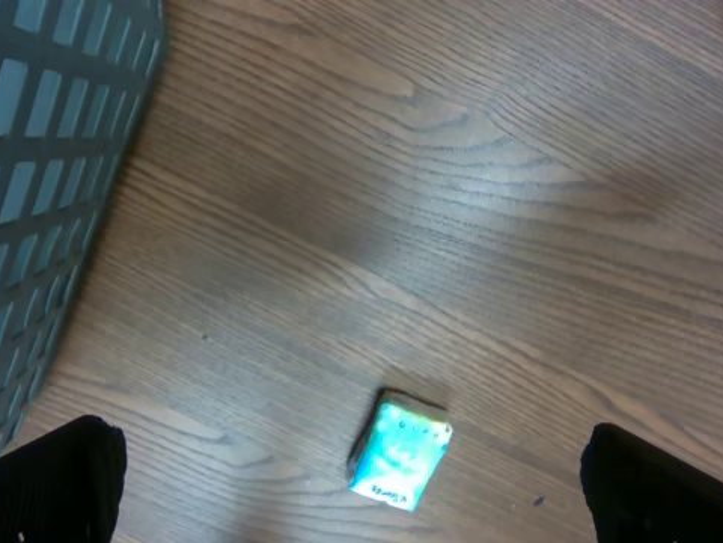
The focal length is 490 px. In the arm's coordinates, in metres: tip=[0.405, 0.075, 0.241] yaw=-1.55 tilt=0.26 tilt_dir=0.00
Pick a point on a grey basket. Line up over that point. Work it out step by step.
Grey basket: at (9, 80)
Spot straight below the gripper: (346, 251)
Error right in the picture ~ -0.111 m
Error up in the picture ~ 0.080 m
Picture right, in the arm's axes = (cos(yaw), sin(yaw)) = (cos(-1.55), sin(-1.55)) = (0.021, -1.000)
Picture up, in the arm's axes = (-sin(yaw), cos(yaw)) = (1.000, 0.021)
Move = error right * picture right + error up * picture up = -0.111 * (0.021, -1.000) + 0.080 * (1.000, 0.021) = (0.078, 0.113) m
Goal = tip + move = (0.405, 0.075) + (0.078, 0.113) = (0.483, 0.188) m
Distance to move = sqrt(0.078**2 + 0.113**2) = 0.137 m
Lined up before the move (within 0.02 m)? 0.137 >= 0.02, so no
